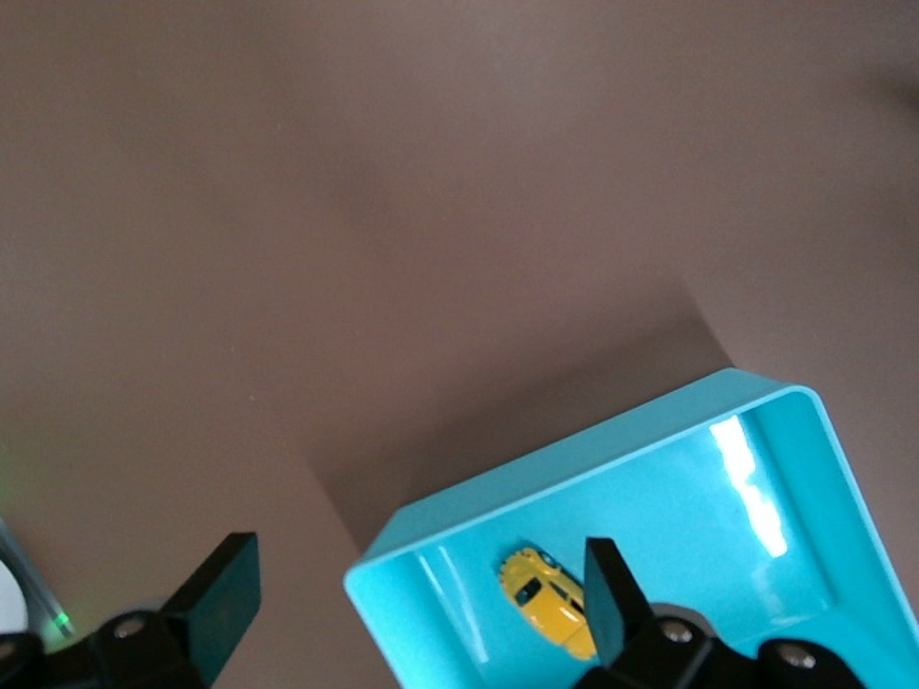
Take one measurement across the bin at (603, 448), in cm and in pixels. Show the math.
True size ≈ 32.1 cm
Edges: (384, 528), (875, 528)
Size in the image = 875 - 384 = 491 px
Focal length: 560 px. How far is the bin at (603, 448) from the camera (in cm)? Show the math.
Depth = focal length × true size / size in the image = 560 × 32.1 / 491 = 36.6 cm
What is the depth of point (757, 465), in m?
0.427
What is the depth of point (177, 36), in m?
0.413
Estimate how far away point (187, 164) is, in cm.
42.9
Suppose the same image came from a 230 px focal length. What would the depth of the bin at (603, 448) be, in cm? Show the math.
Depth = focal length × true size / size in the image = 230 × 32.1 / 491 = 15.0 cm
